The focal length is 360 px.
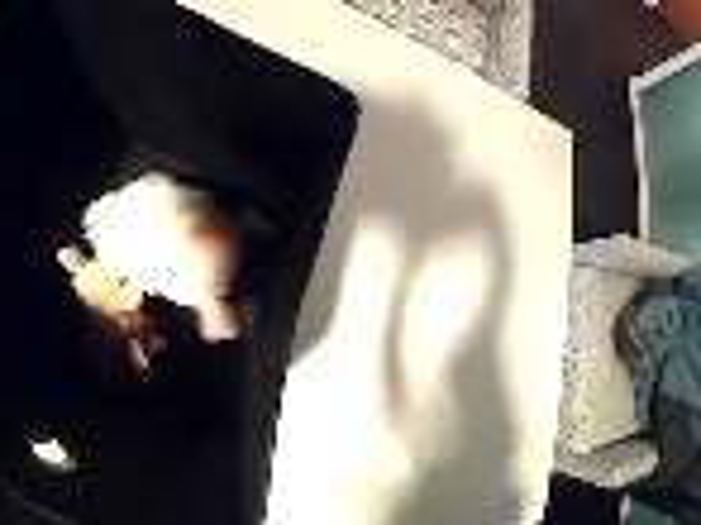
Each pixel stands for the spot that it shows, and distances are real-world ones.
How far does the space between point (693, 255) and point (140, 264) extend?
2463 millimetres

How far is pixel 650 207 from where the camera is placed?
6.030ft

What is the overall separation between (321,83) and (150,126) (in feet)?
0.821

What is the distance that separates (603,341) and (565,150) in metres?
0.749

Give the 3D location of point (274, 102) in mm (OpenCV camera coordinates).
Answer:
(-60, -113, 250)

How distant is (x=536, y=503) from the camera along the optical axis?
20.94 inches

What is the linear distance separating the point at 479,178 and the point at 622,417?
1099 millimetres

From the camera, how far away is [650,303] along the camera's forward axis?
0.978 m

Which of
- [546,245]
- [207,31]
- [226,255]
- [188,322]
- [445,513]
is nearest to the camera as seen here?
[207,31]

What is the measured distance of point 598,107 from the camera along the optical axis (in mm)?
1903

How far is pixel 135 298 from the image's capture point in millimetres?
375

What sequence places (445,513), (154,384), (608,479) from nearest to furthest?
(154,384)
(445,513)
(608,479)

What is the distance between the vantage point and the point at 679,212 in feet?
5.301

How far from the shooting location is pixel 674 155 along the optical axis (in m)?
1.654

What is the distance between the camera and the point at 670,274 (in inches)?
41.69

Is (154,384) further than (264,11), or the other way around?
(264,11)

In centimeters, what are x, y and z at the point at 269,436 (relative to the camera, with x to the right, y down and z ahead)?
(-4.4, 8.9, 18.4)

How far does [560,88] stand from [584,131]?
324 millimetres

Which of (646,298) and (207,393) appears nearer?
(207,393)

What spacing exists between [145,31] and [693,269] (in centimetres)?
165.4

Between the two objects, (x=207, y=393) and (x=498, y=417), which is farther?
(x=498, y=417)

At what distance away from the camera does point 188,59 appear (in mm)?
227

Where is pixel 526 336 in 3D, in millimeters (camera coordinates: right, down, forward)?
(288, 136, 564)
